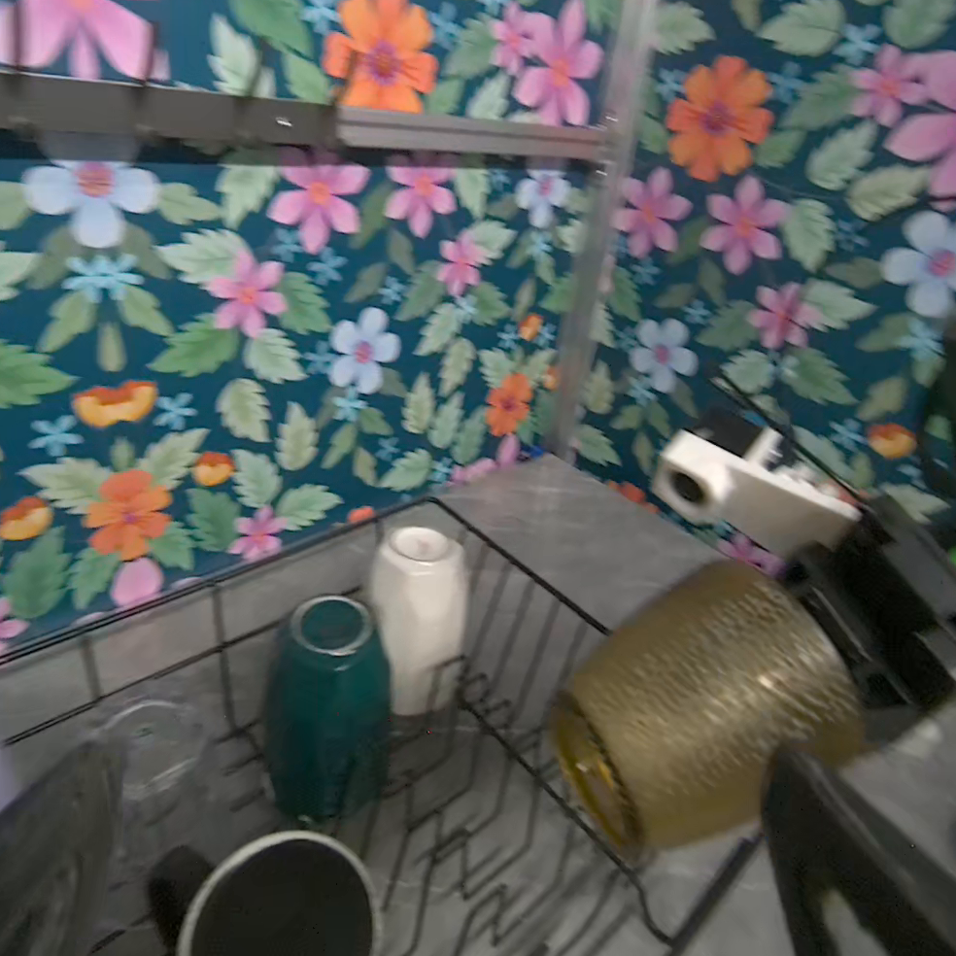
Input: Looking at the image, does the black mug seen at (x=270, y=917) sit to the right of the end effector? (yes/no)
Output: No.
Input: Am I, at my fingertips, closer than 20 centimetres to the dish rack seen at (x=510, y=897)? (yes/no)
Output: No.
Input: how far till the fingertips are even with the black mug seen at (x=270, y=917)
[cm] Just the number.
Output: 9.2
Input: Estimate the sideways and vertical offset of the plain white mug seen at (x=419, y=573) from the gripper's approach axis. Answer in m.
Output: 0.012 to the left, then 0.208 down
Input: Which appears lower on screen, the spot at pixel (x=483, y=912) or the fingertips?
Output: The spot at pixel (x=483, y=912).
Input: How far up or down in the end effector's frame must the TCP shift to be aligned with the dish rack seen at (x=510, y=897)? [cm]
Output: 34.6 down
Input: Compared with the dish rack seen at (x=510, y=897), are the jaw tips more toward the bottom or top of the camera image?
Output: Top.
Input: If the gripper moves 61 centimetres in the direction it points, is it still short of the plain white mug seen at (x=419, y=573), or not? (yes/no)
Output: No.
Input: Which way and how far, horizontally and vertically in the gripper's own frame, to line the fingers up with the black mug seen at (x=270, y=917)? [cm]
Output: 6.9 to the left, then 20.9 down
